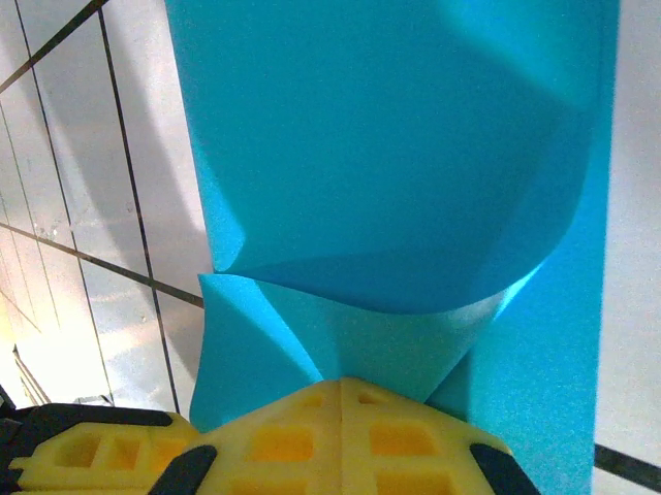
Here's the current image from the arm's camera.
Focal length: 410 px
Please report the distance between the lens and pixel (611, 327).
Answer: 5.4 centimetres.
Tell me the distance from the camera to pixel (68, 29).
Answer: 15.9 centimetres.
What is the distance between the camera and pixel (21, 121)?
Answer: 24.5 centimetres.
What's the range from the camera to pixel (343, 14)?
Answer: 7.1 centimetres.
